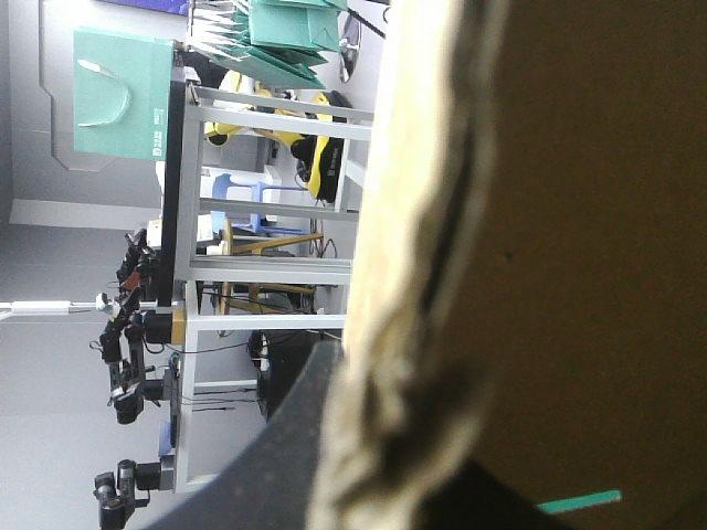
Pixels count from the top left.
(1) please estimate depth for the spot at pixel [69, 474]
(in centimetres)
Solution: About 324.9 centimetres.
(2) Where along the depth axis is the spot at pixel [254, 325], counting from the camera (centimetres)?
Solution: About 255.2 centimetres.
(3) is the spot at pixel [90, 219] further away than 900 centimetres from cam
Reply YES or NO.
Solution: NO
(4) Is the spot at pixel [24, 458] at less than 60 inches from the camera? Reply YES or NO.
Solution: NO
